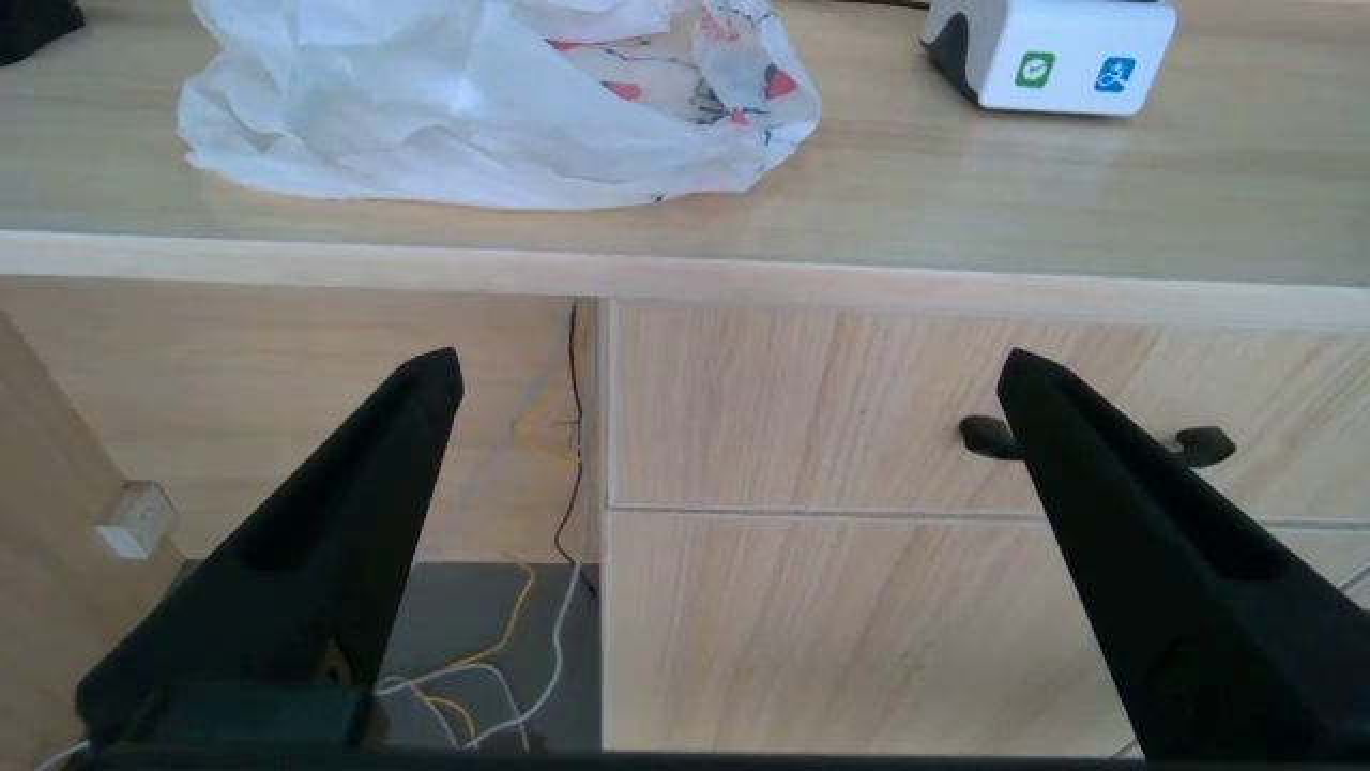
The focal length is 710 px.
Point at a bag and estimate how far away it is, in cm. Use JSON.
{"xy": [493, 97], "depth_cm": 20.3}
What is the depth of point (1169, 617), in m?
0.09
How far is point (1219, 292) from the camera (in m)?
0.26
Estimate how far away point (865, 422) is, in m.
0.31
